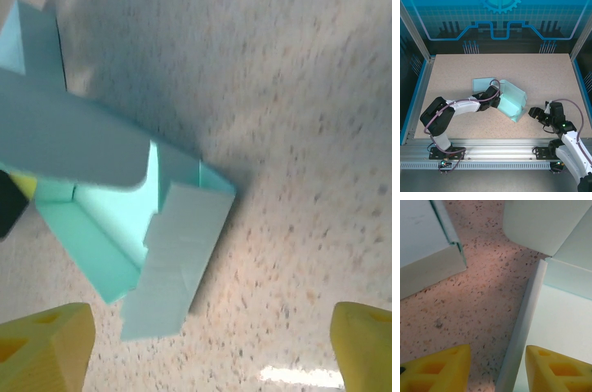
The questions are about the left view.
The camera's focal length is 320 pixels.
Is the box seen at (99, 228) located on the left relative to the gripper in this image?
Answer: Yes
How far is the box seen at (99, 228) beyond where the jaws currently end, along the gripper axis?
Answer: 0.170 m
